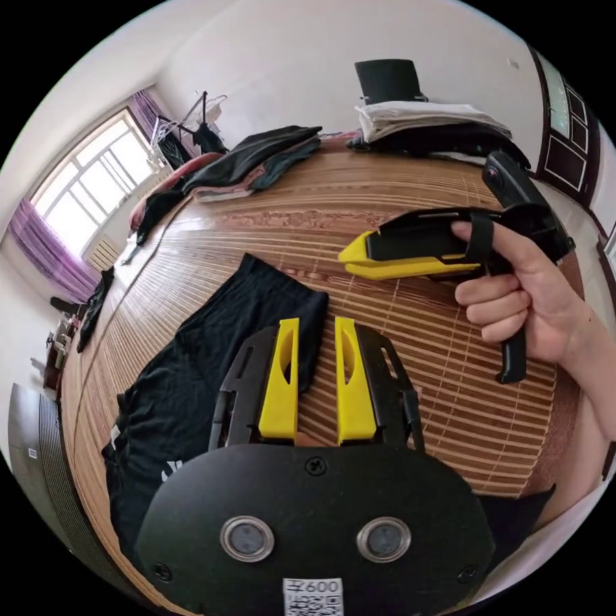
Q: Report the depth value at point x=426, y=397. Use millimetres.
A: 182 mm.
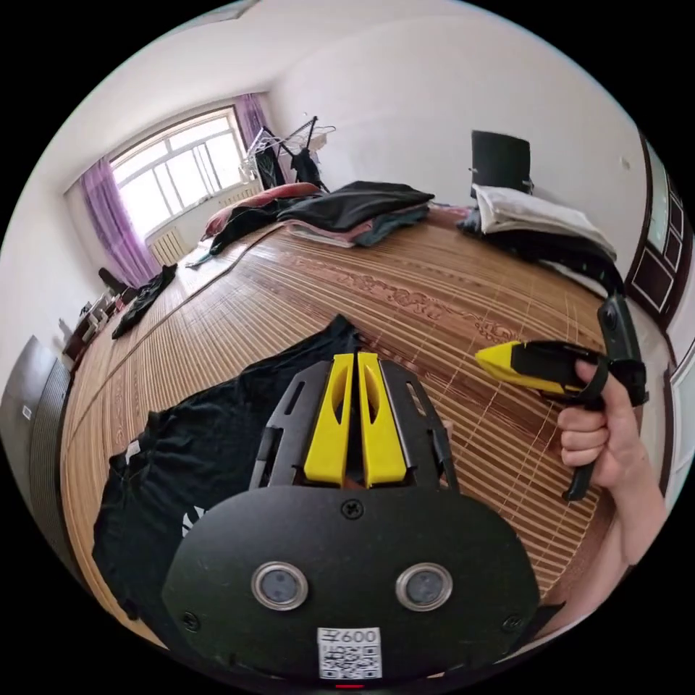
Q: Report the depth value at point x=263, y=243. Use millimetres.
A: 719 mm.
